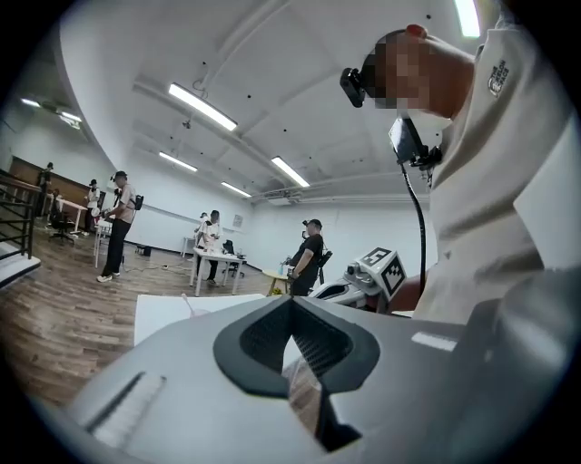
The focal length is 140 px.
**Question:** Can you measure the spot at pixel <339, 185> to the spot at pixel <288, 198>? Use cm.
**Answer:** 179.9

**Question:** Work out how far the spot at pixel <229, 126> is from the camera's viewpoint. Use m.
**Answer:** 1.809

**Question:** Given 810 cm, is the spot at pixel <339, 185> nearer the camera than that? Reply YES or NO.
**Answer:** YES

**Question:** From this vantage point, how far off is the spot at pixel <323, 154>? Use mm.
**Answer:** 3292

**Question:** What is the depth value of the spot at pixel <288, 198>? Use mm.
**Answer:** 4799

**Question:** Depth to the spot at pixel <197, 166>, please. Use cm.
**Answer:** 402.4

